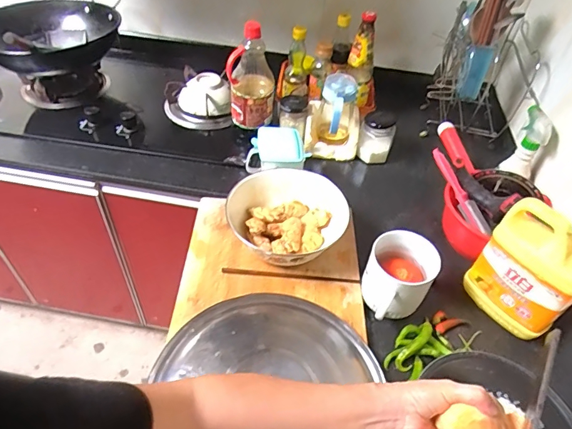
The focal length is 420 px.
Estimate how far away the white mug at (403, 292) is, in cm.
69.3
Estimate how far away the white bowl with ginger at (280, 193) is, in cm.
79.2
